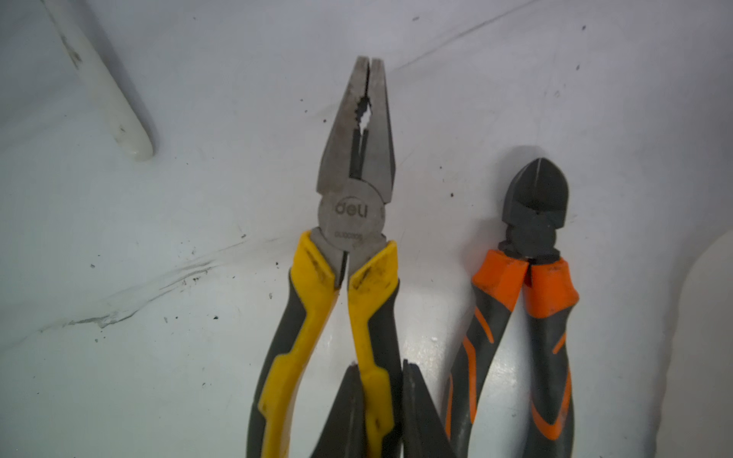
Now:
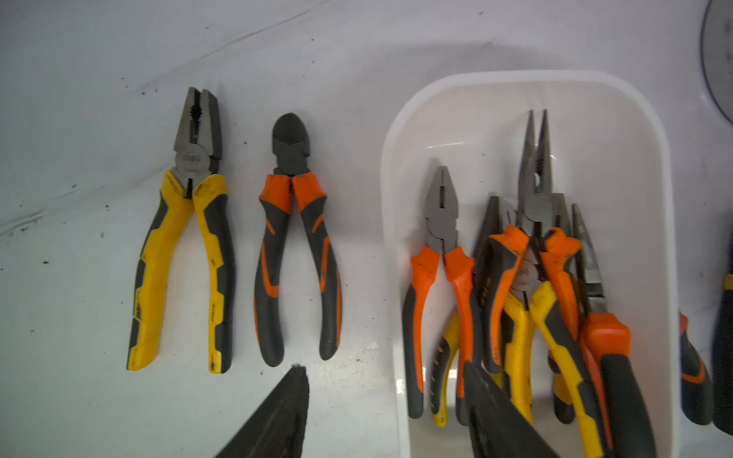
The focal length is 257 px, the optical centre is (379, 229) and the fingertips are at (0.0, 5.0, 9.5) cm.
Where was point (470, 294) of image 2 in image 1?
out of view
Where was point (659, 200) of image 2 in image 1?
out of view
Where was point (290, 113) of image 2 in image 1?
[542, 159]
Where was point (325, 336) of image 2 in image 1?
out of view
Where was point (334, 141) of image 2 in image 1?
[592, 198]
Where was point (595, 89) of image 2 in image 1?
out of view
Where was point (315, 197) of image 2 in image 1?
[567, 304]
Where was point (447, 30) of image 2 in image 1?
out of view
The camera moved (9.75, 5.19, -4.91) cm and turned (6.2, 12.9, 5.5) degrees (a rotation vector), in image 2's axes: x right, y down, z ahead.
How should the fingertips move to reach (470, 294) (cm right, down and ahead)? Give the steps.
Match in image 1: out of view, so can't triangulate
Estimated depth ≈ 17.1 cm
Right of the camera ≈ 6.0 cm
Down from the camera ≈ 4.0 cm
Offset = (right, down, depth) − fingertips = (6.0, 4.0, 17.1) − (0.0, 5.0, 9.5) = (6.0, -1.0, 7.6) cm
Between the fingers? no
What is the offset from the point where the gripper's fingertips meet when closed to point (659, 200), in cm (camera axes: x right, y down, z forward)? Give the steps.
Match in image 1: out of view, so can't triangulate
Estimated depth ≈ 14.6 cm
Right of the camera = (x − centre x) × depth / focal length = (659 − 379) × 14.6 / 257 = 15.9 cm
Down from the camera = (y − centre y) × depth / focal length = (200 − 229) × 14.6 / 257 = -1.6 cm
Offset = (right, down, depth) − fingertips = (15.9, -1.6, 14.6) − (0.0, 5.0, 9.5) = (15.9, -6.6, 5.1) cm
Between the fingers? no
